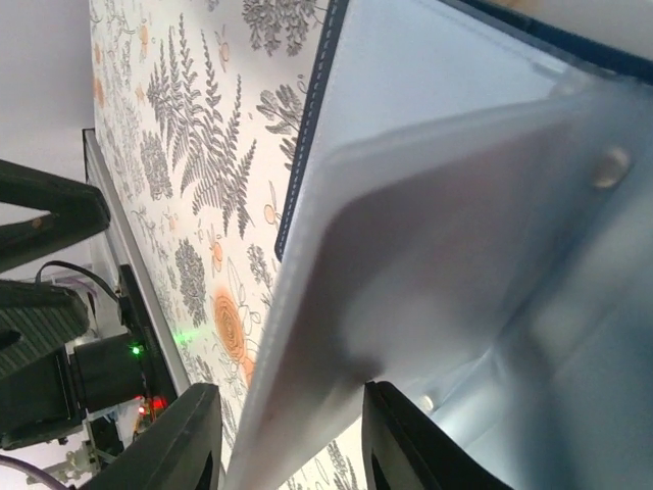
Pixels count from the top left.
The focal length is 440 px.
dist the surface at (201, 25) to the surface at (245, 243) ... 10.4 centimeters.
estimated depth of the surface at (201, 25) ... 19.9 centimeters.
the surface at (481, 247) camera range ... 7.8 centimeters.
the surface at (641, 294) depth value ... 7.8 centimeters.
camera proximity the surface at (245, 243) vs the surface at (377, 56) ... The surface at (377, 56).
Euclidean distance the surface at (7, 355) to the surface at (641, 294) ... 14.0 centimeters.
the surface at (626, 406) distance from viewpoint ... 8.3 centimeters.
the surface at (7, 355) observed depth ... 10.6 centimeters.
